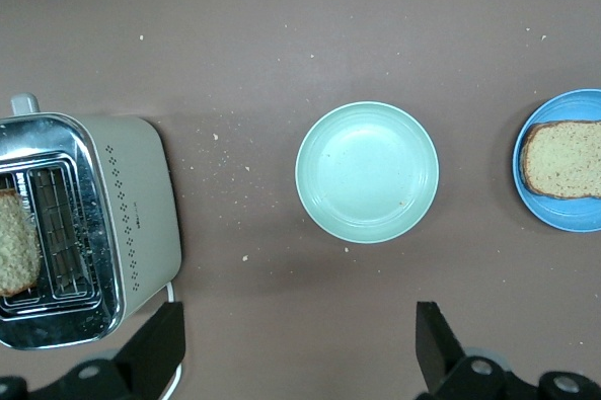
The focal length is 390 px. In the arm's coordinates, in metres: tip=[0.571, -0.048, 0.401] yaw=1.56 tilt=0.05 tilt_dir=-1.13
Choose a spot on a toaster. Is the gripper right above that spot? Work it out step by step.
Toaster: at (90, 177)
Where the gripper would land: (333, 173)
Gap right in the picture: about -0.242 m
Gap up in the picture: about 0.022 m
Picture right, in the arm's axes = (cos(yaw), sin(yaw)) = (cos(1.56), sin(1.56)) = (0.011, 1.000)
Picture up, in the arm's axes = (-sin(yaw), cos(yaw)) = (-1.000, 0.011)
Move = gap right * picture right + gap up * picture up = -0.242 * (0.011, 1.000) + 0.022 * (-1.000, 0.011) = (-0.025, -0.242) m
New position = tip + move = (0.571, -0.048) + (-0.025, -0.242) = (0.546, -0.290) m
Distance to move = sqrt((-0.025)^2 + (-0.242)^2) = 0.243 m
Lined up (within 0.02 m)? 0.243 >= 0.02, so no
